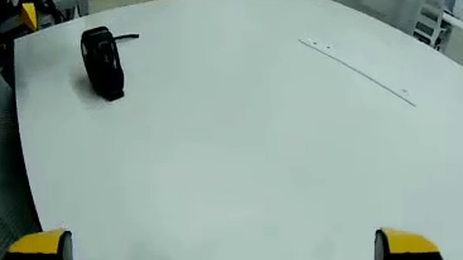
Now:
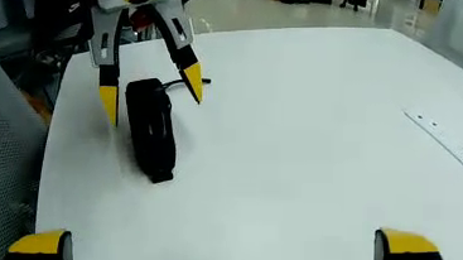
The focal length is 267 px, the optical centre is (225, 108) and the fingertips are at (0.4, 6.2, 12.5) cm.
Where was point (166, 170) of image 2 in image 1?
[119, 91]
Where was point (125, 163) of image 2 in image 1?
[84, 95]
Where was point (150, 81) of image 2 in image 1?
[100, 28]
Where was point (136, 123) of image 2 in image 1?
[91, 60]
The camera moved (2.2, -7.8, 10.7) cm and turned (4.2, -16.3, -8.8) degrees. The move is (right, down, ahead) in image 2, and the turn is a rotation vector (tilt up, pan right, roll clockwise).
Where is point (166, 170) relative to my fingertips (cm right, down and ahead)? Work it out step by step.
In image 1: (119, 91)
Lens distortion: too large to triangulate
Estimated depth ≈ 27.4 cm
Right of the camera ≈ -6.2 cm
Down from the camera ≈ 6.6 cm
Offset = (right, down, depth) - fingertips = (-6.2, 6.6, 27.4) - (0.4, 6.2, 12.5) = (-6.6, 0.4, 14.9) cm
Would the fingertips close on that exact spot? no
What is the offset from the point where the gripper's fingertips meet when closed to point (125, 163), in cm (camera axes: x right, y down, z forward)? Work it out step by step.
In image 1: (84, 95)
Lens distortion: too large to triangulate
Estimated depth ≈ 29.2 cm
Right of the camera ≈ -11.6 cm
Down from the camera ≈ 6.4 cm
Offset = (right, down, depth) - fingertips = (-11.6, 6.4, 29.2) - (0.4, 6.2, 12.5) = (-12.0, 0.2, 16.7) cm
Would the fingertips close on that exact spot? no
